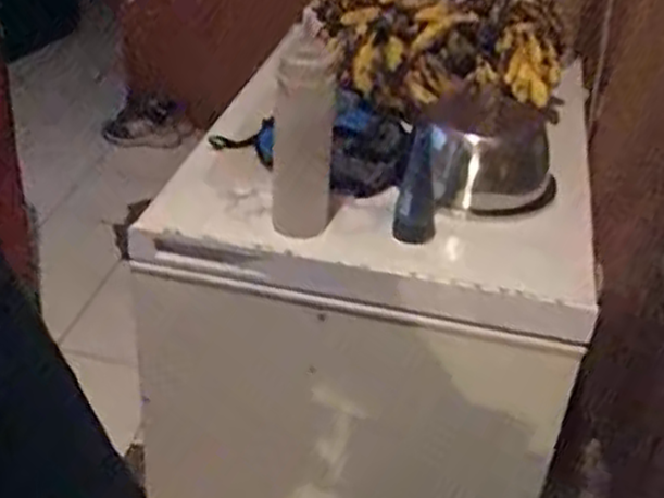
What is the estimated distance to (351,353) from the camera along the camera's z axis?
1.013 meters

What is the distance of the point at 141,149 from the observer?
2566 millimetres

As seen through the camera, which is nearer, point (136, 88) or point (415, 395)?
point (415, 395)

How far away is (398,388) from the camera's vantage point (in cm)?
102.9

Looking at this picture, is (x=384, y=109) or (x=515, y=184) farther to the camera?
(x=384, y=109)

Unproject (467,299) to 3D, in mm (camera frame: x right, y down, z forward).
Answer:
(142, 53, 928)

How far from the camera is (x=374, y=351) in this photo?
1007 mm

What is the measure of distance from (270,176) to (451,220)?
22.3 centimetres

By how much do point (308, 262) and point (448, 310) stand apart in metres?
0.163

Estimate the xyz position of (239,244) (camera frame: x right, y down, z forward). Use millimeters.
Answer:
(-107, -6, 1004)

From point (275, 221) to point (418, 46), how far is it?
357 mm

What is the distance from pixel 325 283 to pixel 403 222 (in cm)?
11.3

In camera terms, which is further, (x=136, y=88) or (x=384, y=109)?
(x=136, y=88)

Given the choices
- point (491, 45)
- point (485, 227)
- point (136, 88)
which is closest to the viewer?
point (485, 227)

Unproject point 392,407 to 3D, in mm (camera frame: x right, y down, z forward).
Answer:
(72, 188, 1044)

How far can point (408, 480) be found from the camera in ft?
3.582

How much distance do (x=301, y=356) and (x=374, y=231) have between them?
0.172 meters

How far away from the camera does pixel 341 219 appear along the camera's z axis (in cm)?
103.0

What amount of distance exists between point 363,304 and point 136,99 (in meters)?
1.782

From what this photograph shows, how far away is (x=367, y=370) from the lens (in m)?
1.024

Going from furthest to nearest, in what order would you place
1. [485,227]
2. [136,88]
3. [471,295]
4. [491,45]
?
[136,88], [491,45], [485,227], [471,295]

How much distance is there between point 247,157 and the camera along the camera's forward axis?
43.43 inches

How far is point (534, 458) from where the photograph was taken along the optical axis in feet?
3.410
